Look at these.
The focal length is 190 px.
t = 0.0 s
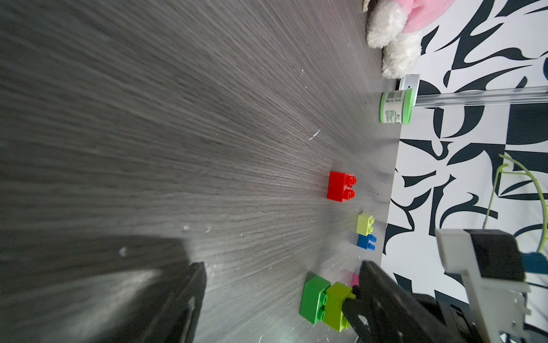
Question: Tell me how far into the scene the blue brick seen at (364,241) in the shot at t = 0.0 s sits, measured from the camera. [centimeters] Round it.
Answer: 37 cm

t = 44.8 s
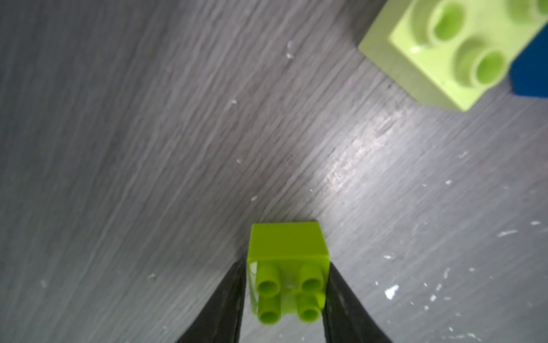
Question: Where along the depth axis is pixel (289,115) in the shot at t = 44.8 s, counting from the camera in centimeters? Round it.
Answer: 7 cm

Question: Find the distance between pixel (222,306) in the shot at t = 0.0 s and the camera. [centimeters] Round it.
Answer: 12 cm

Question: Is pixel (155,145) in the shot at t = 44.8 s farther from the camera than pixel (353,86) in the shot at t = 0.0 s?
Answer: no

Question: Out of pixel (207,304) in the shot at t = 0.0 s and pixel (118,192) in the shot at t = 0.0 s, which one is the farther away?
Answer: pixel (207,304) in the shot at t = 0.0 s

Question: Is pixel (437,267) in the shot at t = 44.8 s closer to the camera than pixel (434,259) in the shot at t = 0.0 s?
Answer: yes

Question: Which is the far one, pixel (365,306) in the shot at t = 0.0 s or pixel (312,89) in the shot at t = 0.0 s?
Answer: pixel (312,89) in the shot at t = 0.0 s

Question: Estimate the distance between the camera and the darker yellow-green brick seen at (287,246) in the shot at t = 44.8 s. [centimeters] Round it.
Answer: 8 cm

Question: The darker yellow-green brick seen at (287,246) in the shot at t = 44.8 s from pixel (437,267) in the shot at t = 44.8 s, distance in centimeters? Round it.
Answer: 9 cm

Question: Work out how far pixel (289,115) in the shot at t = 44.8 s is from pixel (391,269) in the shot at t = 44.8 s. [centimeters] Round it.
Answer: 9 cm

